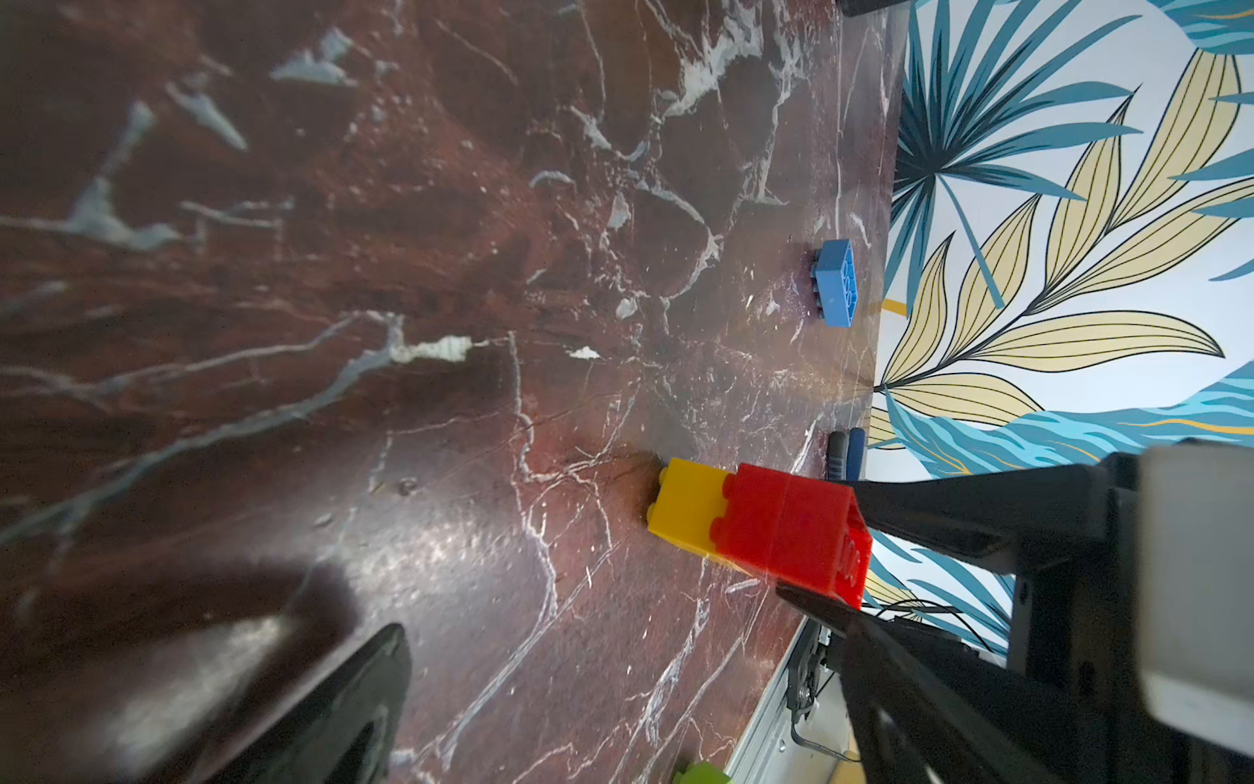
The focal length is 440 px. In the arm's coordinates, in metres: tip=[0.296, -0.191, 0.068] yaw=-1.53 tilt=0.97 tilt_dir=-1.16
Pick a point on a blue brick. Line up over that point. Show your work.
Blue brick: at (836, 283)
Spot straight below the gripper: (478, 561)
Offset right in the picture ≈ 0.313 m
Offset up in the picture ≈ 0.086 m
Picture right, in the arm's axes = (cos(yaw), sin(yaw)) = (cos(-1.53), sin(-1.53)) = (0.041, -0.999)
Picture up, in the arm's axes = (-sin(yaw), cos(yaw)) = (0.999, 0.041)
Move = offset right × picture right + offset up × picture up = 0.313 × (0.041, -0.999) + 0.086 × (0.999, 0.041) = (0.099, -0.309) m
New position = tip + move = (0.296, -0.191) + (0.099, -0.309) = (0.395, -0.500) m
Length of the move = √(0.099² + (-0.309)²) = 0.324 m
Lined up already (within 0.02 m)? 0.324 ≥ 0.02, so no
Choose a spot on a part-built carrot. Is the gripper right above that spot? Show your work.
Part-built carrot: at (761, 526)
Spot straight below the gripper: (478, 561)
Offset right in the picture ≈ 0.070 m
Offset up in the picture ≈ -0.001 m
Picture right, in the arm's axes = (cos(yaw), sin(yaw)) = (cos(-1.53), sin(-1.53)) = (0.041, -0.999)
Picture up, in the arm's axes = (-sin(yaw), cos(yaw)) = (0.999, 0.041)
Move = offset right × picture right + offset up × picture up = 0.070 × (0.041, -0.999) + (-0.001) × (0.999, 0.041) = (0.002, -0.070) m
New position = tip + move = (0.296, -0.191) + (0.002, -0.070) = (0.298, -0.261) m
Length of the move = √(0.002² + (-0.070)²) = 0.070 m
Lined up (within 0.02 m)? 0.070 ≥ 0.02, so no
